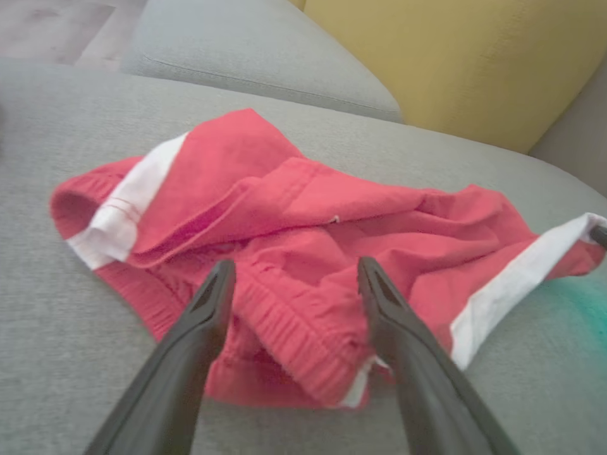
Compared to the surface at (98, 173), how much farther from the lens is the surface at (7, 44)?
94.6 centimetres
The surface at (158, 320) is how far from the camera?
13.2 centimetres
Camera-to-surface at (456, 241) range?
19.6 centimetres
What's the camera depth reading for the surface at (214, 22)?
62.4 centimetres
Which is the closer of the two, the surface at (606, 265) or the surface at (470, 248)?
The surface at (470, 248)
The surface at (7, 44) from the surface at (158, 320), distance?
159.0 centimetres
